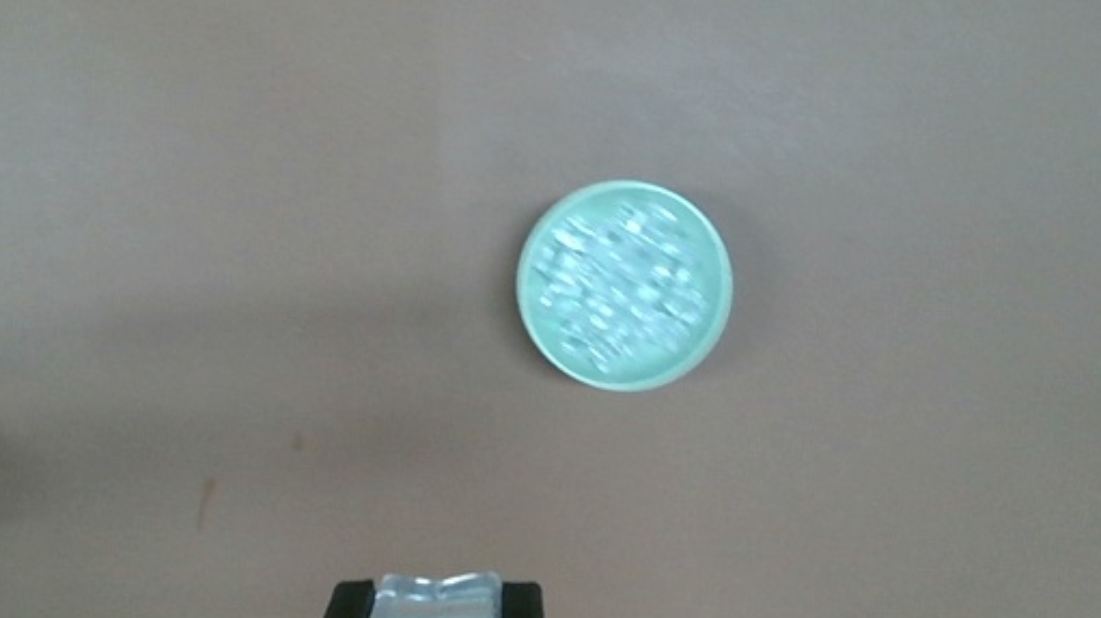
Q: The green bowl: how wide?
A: 0.137 m
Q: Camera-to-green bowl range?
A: 0.557 m
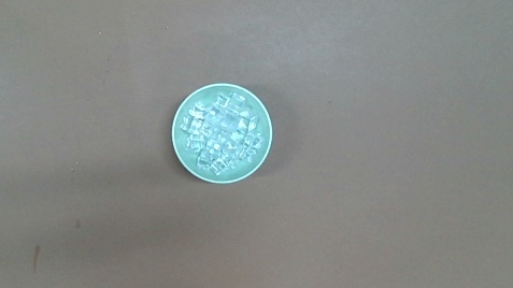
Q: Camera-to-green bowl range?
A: 0.570 m
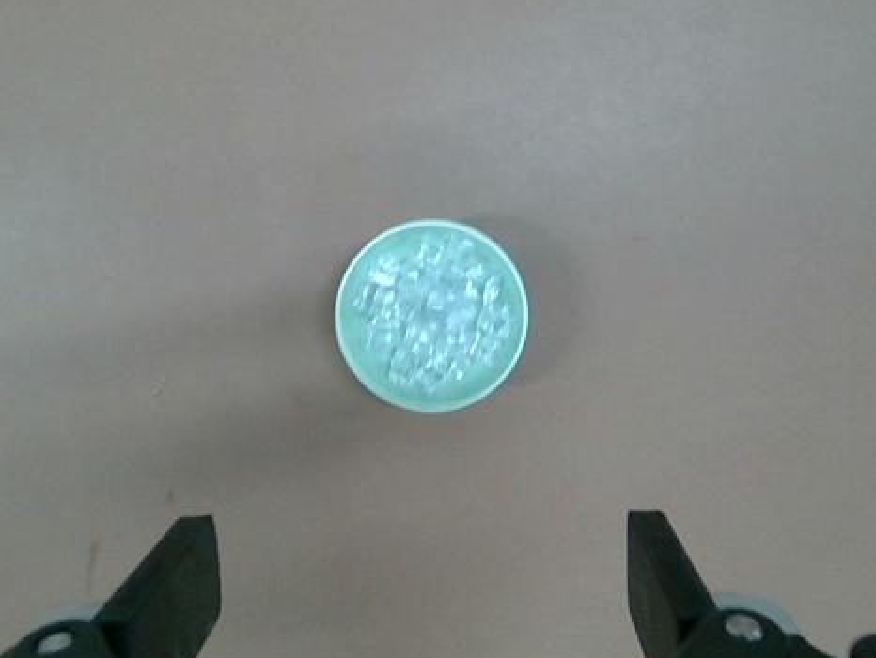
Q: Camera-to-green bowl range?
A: 0.522 m
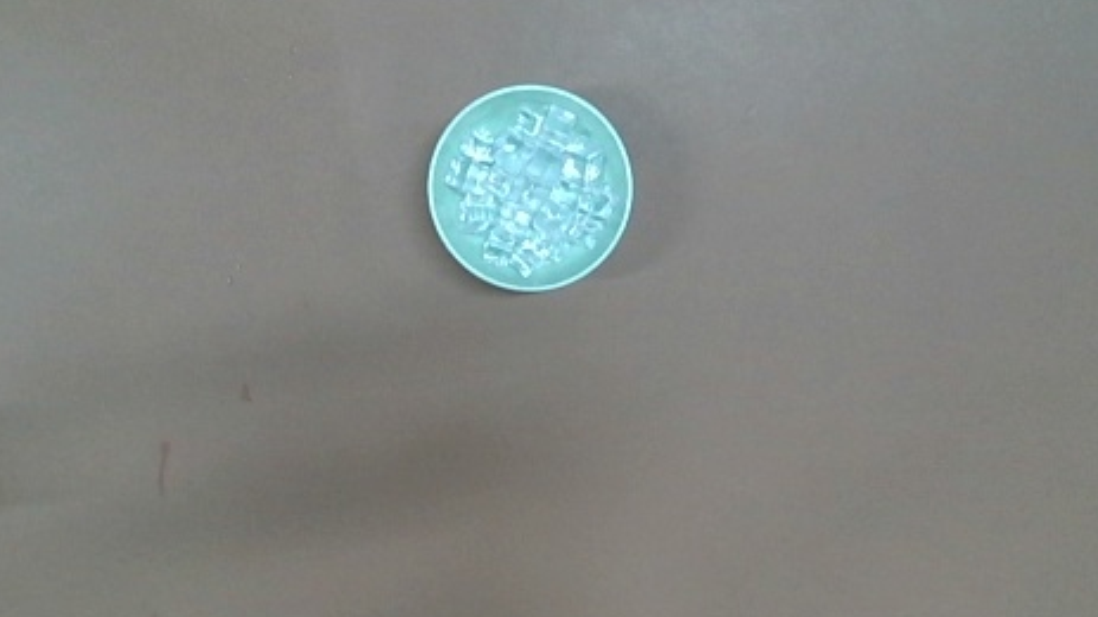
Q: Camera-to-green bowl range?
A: 0.624 m
